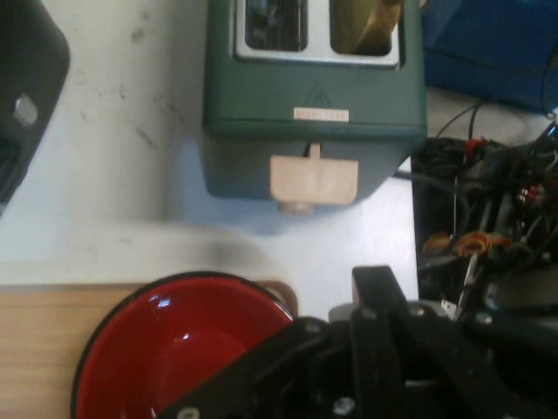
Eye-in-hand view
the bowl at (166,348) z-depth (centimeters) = 38.2
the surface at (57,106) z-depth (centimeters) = 43.2
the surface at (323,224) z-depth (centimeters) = 43.3
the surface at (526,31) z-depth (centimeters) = 86.8
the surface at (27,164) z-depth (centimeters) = 41.4
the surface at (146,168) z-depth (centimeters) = 42.8
